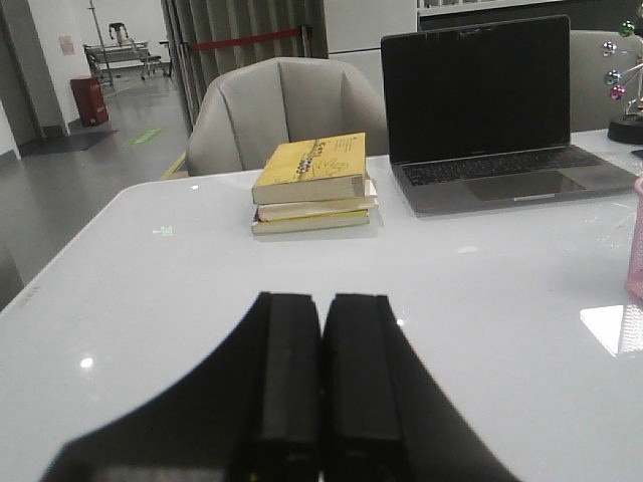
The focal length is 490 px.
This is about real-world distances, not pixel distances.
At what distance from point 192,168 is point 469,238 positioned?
66.9 centimetres

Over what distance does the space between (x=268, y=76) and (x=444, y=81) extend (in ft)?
1.636

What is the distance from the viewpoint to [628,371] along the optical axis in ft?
1.158

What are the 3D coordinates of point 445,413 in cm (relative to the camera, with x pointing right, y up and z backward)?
(1.9, -3.0, -7.6)

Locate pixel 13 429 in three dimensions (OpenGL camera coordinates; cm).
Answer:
(-22.8, -15.5, -36.5)

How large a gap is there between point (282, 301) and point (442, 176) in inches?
26.25

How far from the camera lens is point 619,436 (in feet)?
0.997

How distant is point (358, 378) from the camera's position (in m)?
0.083

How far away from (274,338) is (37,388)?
399 mm

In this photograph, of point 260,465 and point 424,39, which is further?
point 424,39

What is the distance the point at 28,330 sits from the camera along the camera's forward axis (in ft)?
1.605

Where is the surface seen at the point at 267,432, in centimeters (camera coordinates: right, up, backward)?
(-0.8, -3.1, -7.2)

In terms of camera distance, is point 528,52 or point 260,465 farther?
point 528,52

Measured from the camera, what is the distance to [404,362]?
89mm

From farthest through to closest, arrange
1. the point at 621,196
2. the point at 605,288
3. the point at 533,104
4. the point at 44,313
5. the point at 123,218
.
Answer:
1. the point at 533,104
2. the point at 123,218
3. the point at 621,196
4. the point at 44,313
5. the point at 605,288

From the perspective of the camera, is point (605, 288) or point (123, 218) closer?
point (605, 288)

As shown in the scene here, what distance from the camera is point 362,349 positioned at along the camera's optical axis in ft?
0.300

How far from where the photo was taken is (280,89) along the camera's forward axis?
46.00 inches

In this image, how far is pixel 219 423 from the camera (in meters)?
0.068

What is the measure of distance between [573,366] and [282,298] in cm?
32.9

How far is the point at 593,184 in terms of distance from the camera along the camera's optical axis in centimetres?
65.1

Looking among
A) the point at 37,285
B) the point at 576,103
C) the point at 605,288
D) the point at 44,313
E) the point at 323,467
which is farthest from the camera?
the point at 576,103

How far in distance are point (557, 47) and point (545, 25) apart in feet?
0.131
